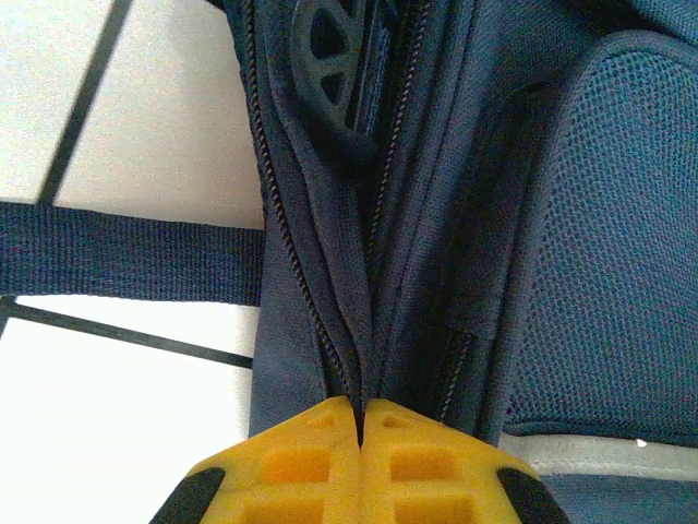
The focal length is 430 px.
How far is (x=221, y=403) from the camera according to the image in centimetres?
14.6

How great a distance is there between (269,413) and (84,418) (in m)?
0.055

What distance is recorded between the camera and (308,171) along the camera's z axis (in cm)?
9.5

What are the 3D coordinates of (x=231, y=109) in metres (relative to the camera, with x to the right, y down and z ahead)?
(-0.035, -0.047, 0.130)

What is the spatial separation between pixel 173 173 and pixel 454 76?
82 mm

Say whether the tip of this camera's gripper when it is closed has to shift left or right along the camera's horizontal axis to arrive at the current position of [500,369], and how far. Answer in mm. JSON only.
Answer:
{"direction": "right", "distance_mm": 34}

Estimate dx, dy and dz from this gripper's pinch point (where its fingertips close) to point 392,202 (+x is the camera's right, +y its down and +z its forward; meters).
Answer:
(0.009, -0.049, 0.010)

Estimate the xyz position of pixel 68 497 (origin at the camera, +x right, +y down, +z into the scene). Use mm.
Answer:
(-85, 70, 129)

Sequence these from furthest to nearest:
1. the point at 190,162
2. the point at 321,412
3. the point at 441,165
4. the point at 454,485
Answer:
the point at 190,162 > the point at 441,165 > the point at 321,412 > the point at 454,485

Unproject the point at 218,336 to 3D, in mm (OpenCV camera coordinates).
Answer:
(-42, 24, 141)

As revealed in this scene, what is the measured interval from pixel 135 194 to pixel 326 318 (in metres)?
0.070

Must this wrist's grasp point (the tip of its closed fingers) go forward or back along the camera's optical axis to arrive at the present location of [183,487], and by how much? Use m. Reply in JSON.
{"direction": "back", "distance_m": 0.035}

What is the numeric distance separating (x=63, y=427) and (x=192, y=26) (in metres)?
0.121

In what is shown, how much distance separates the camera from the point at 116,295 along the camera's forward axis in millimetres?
123

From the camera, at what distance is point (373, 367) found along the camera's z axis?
9.8 centimetres

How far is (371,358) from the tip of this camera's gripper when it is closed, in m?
0.014

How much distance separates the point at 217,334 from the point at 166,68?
0.266ft

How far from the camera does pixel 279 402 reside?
128 mm

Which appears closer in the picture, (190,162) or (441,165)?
(441,165)

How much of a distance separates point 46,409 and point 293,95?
0.112m

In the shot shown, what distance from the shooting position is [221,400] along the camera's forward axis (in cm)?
14.6

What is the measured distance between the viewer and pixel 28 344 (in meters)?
0.117

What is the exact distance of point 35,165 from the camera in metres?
0.110

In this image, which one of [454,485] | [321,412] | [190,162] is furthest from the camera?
[190,162]

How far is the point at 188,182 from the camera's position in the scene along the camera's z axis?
5.04 inches

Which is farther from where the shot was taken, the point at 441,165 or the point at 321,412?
the point at 441,165
